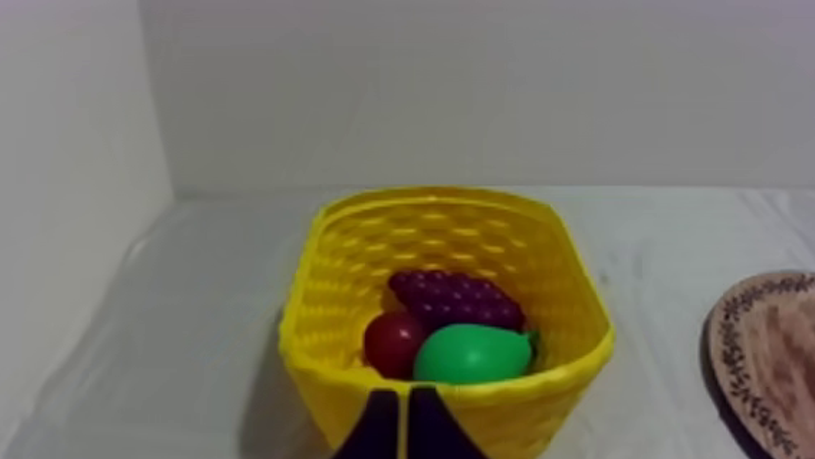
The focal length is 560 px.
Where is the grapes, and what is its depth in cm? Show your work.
Pixel: (456, 298)
Edges: (400, 302), (512, 298)
Span in pixels = √((512 − 400)² + (302 − 298)²) = 112 px
True span ≈ 8.8 cm
Distance from the camera = focal length × true span ÷ span in pixels = 560 × 8.8 ÷ 112 = 44.0 cm
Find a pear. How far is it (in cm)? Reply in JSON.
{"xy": [475, 353], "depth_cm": 34.6}
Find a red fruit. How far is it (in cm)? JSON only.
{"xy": [393, 344], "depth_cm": 39.2}
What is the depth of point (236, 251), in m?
0.594
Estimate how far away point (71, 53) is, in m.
0.461
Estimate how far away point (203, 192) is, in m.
0.725
